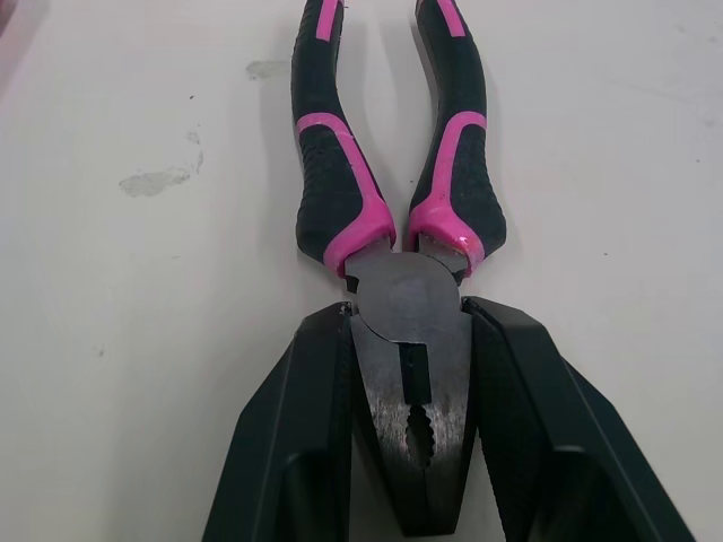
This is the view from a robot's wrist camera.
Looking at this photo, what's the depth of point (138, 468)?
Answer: 0.092 metres
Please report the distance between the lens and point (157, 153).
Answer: 0.135 metres
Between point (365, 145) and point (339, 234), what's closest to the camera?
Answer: point (339, 234)
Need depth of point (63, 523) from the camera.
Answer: 0.088 metres
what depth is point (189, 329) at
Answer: 0.107 metres
